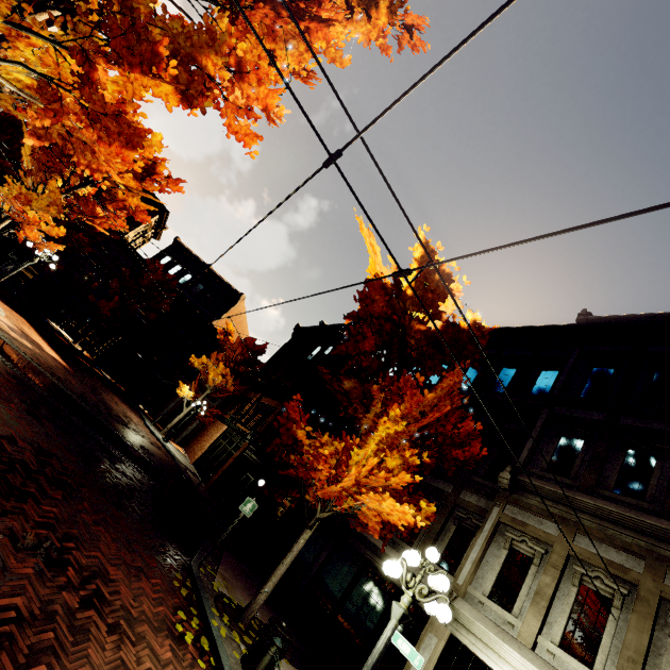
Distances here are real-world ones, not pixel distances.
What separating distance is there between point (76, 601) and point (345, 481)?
488cm

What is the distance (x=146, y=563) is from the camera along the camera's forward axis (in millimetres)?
7113

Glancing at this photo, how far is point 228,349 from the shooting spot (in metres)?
27.7

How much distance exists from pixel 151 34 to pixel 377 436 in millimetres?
8540

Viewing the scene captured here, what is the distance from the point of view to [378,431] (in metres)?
7.63

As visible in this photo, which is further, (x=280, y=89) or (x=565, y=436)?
(x=565, y=436)

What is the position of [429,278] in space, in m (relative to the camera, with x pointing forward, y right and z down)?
(8.79, 2.42, -1.45)

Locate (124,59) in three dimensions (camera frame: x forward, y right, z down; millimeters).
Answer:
(5780, -3559, -4666)

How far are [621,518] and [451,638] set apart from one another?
4.88m

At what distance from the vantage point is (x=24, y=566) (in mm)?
4408

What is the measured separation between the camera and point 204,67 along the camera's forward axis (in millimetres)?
6473

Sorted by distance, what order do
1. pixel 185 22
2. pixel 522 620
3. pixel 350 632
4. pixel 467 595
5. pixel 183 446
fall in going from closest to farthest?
pixel 522 620, pixel 467 595, pixel 350 632, pixel 185 22, pixel 183 446

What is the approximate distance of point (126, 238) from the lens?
3575cm

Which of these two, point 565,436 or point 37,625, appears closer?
point 37,625

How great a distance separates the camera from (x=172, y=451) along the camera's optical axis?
22668mm

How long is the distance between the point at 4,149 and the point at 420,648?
129ft

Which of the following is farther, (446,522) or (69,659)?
(446,522)

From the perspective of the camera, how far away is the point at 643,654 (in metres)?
6.18

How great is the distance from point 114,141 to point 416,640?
13.6 meters

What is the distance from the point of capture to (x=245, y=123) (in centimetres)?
793

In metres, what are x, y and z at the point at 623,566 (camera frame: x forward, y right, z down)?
(7.25, 6.15, 4.94)

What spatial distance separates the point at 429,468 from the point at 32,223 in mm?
17283

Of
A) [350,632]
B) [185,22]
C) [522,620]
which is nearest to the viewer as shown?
[522,620]
